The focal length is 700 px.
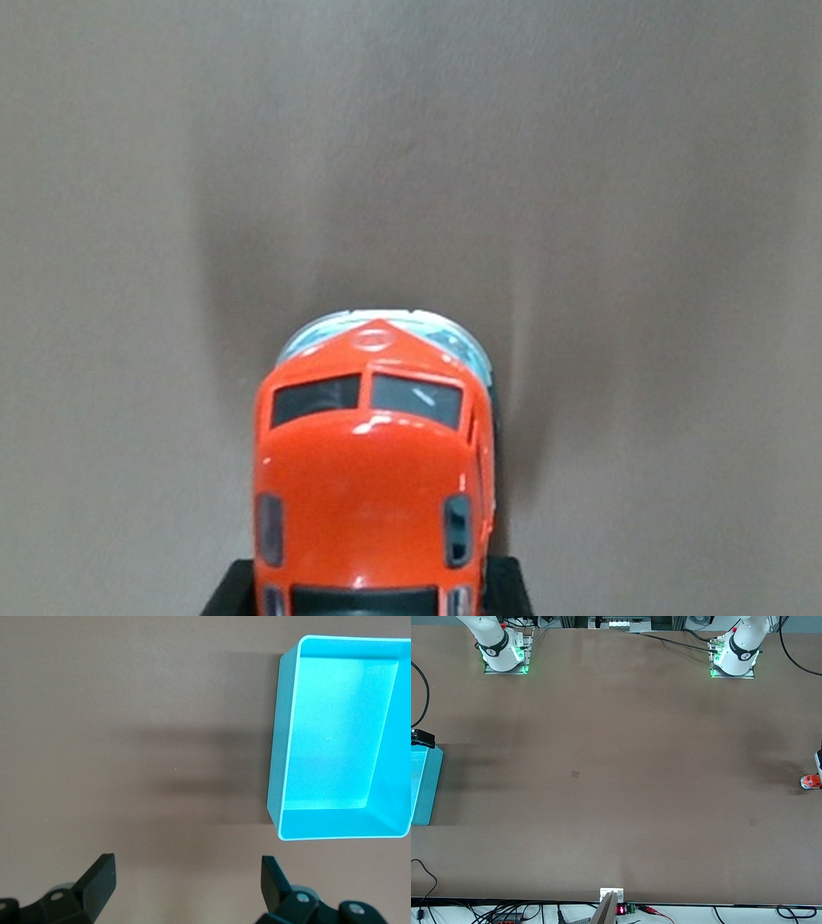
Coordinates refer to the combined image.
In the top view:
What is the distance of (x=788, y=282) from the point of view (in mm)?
158

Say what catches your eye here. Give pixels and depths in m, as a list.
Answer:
- bus (372, 539): 0.128 m

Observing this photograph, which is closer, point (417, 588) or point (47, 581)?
point (417, 588)

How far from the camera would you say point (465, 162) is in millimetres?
157

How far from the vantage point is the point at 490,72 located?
15.4 cm

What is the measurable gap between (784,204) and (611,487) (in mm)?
77

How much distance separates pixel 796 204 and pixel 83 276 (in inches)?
6.47

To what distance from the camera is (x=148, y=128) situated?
0.159m

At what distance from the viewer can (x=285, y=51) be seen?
0.509 feet

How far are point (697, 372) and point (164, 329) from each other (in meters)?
0.126

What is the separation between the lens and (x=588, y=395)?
0.164m

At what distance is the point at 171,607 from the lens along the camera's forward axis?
17.8cm

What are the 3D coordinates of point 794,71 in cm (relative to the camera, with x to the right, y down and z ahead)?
(8.3, -5.1, 15.1)

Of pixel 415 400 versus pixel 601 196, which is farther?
pixel 601 196

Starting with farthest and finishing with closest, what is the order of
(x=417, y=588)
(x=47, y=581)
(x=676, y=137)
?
(x=47, y=581) → (x=676, y=137) → (x=417, y=588)

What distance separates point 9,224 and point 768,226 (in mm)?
174

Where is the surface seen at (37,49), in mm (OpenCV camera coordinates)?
(-83, -58, 157)

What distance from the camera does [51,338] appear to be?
168 mm
